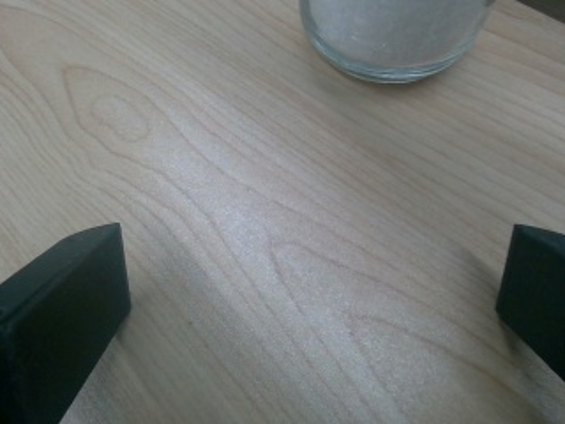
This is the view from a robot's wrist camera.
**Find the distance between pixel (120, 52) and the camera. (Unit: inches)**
5.7 in

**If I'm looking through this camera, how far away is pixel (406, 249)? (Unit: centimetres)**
11.2 cm

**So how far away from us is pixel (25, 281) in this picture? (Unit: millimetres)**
59 mm

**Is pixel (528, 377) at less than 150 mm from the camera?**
yes

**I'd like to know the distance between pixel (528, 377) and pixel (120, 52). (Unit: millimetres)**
169 mm

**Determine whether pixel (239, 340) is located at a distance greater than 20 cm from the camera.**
no

